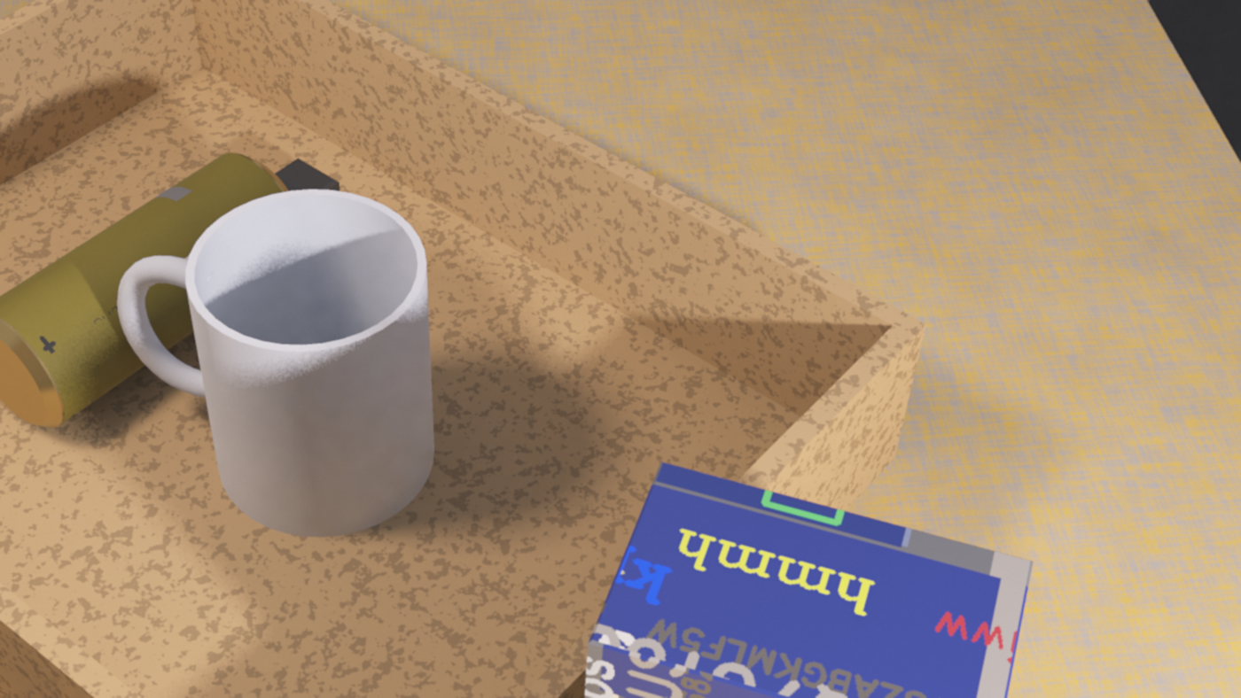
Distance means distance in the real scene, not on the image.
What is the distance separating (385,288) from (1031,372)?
27.3 cm

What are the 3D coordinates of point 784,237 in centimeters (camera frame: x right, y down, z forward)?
(7.3, -5.0, 79.9)

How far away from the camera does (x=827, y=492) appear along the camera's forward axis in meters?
0.658

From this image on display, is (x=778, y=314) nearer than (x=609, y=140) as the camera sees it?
Yes

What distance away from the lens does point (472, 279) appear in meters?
0.766

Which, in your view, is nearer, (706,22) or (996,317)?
(996,317)

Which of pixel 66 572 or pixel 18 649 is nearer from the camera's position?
pixel 18 649

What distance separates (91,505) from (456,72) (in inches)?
9.14

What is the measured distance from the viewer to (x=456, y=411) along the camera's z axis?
71.2cm

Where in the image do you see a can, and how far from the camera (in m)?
(80, 290), 0.676 m

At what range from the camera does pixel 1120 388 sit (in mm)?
742

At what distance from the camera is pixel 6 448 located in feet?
2.256

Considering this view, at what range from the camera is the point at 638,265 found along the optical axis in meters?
0.731

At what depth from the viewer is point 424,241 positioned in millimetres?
782

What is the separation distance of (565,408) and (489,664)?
0.126 m

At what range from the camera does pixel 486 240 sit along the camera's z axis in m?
0.784

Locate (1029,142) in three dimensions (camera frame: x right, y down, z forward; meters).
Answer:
(0.196, -0.099, 0.855)

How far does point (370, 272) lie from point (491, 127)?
0.103m
